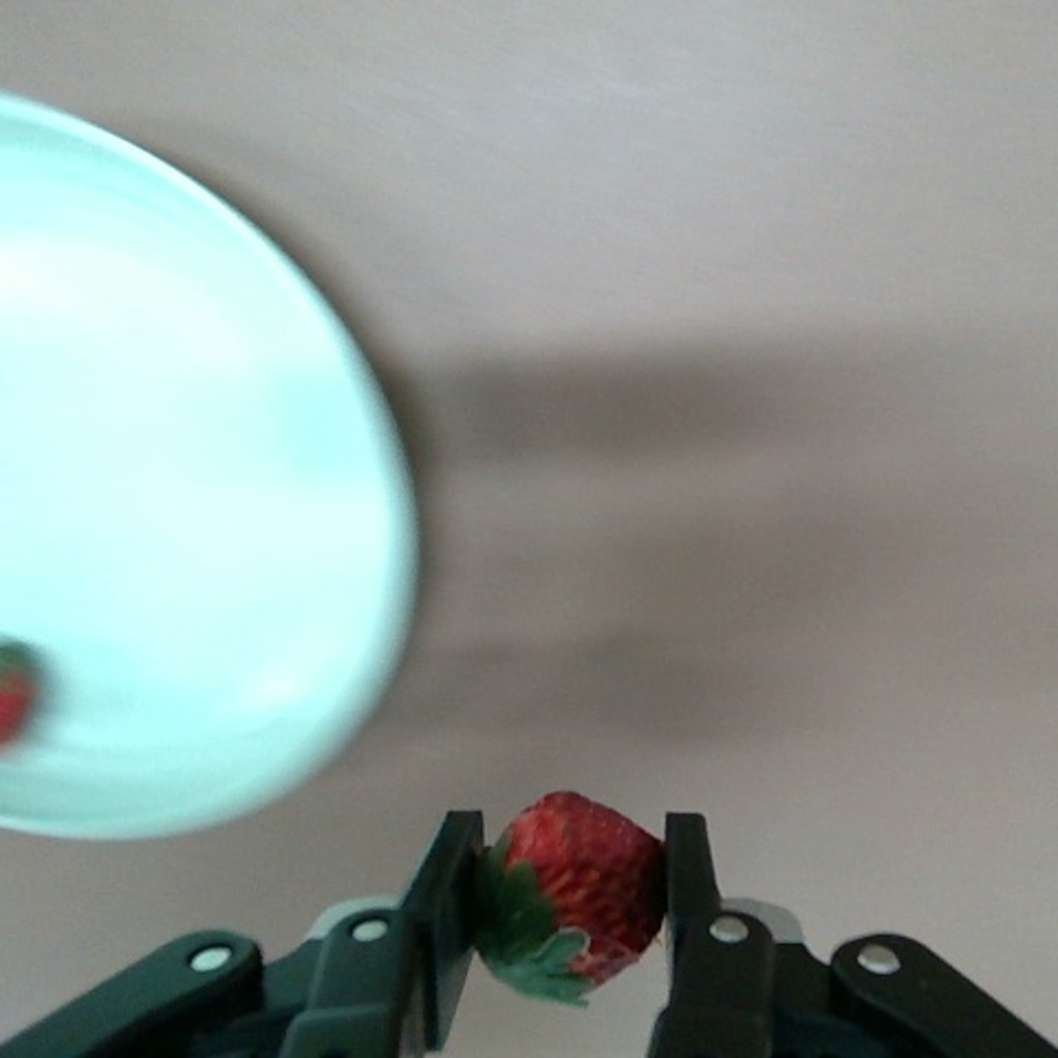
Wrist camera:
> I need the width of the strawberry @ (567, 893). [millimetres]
Just about 30 millimetres.
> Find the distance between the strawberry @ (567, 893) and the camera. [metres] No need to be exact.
It's 0.13 metres away.
